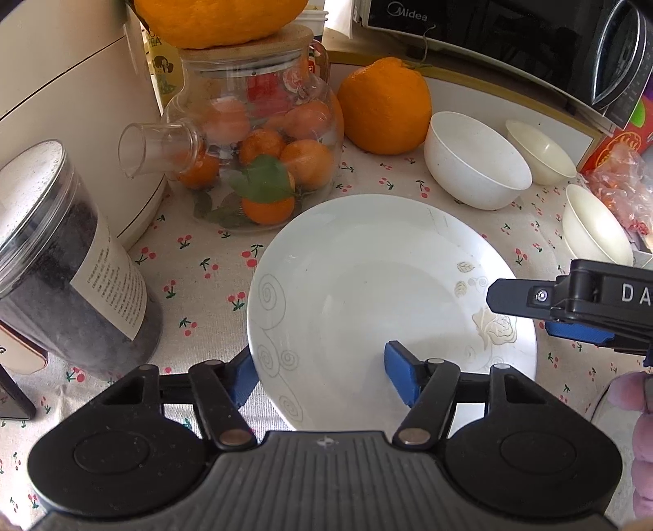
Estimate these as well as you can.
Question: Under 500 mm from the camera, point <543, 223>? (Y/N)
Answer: Y

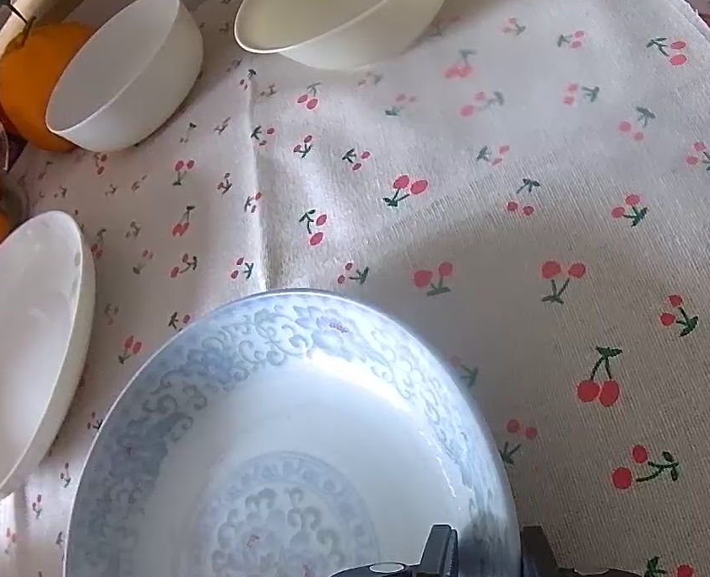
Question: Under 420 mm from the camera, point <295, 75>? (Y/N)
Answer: Y

